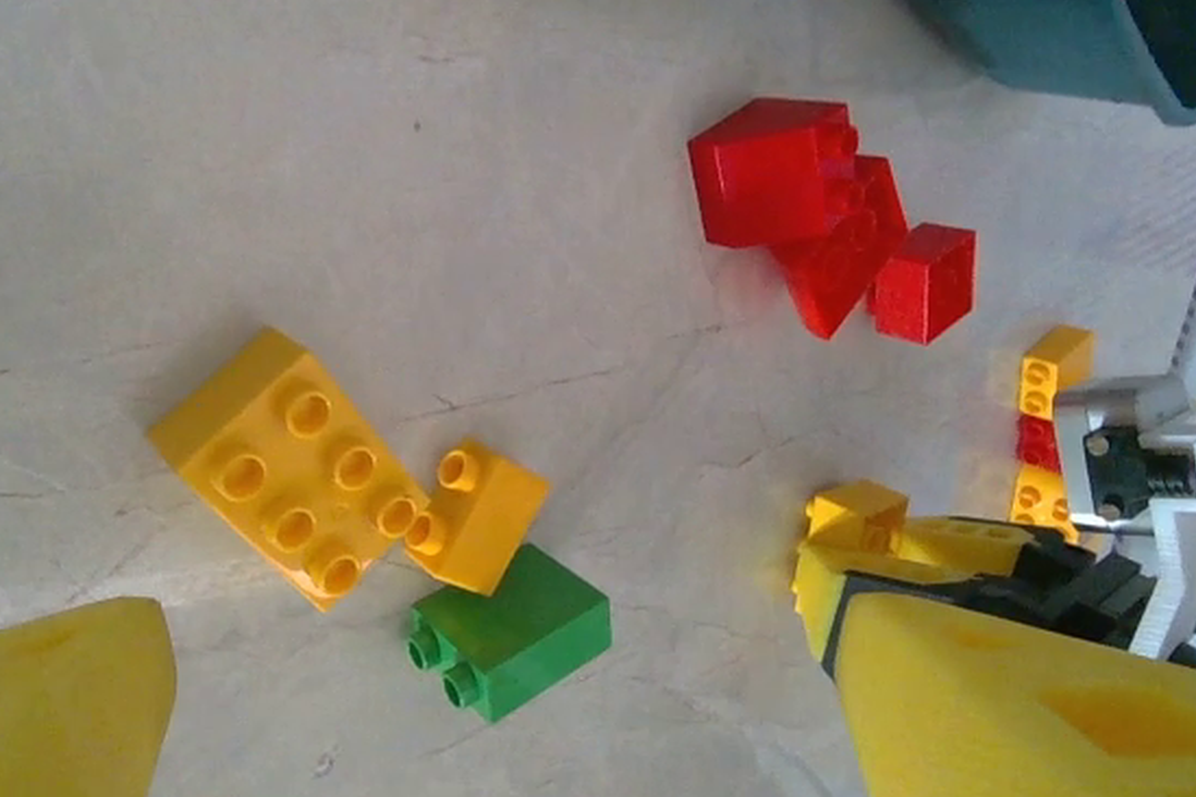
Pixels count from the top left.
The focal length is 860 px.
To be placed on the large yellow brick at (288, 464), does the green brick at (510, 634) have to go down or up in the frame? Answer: Up
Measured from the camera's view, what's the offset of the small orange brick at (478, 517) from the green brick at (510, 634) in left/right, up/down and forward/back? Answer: Left 0.8cm, up 2.8cm, back 0.1cm
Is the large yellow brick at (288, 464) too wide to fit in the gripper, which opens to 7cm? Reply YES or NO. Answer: NO
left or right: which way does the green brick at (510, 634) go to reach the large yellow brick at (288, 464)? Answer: Left
